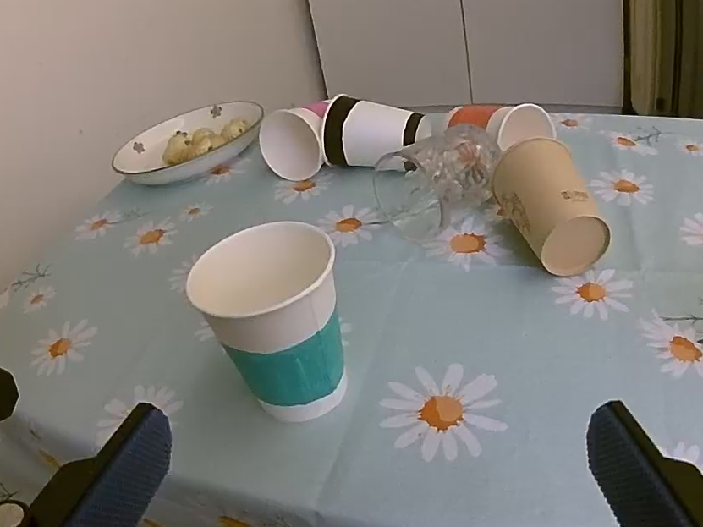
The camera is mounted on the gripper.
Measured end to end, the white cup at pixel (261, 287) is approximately 10.7 cm.
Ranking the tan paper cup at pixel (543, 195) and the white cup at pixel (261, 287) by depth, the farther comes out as the tan paper cup.
